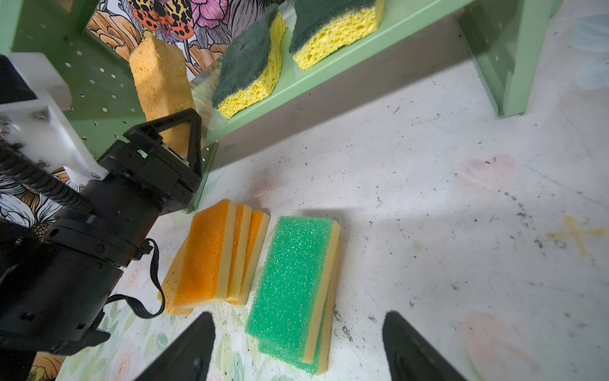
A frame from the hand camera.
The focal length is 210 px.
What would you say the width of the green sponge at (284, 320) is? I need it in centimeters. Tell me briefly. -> About 7.0 cm, judging by the image.
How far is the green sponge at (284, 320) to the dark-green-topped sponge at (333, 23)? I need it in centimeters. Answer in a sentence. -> The distance is about 21.7 cm.
